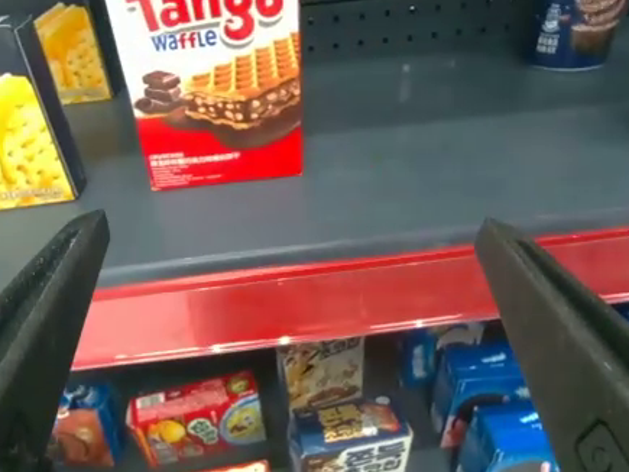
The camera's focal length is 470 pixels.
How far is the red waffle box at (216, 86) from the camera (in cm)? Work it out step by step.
Physical size ≈ 9.4 cm
Endpoints: (129, 90), (300, 84)
Size in pixels = √((300 - 129)² + (90 - 84)²) = 171 px
Depth = focal length · physical size / size in pixels = 470 · 9.4 / 171 = 25.8 cm
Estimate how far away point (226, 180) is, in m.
0.300
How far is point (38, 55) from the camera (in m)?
0.260
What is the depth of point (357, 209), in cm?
27.2
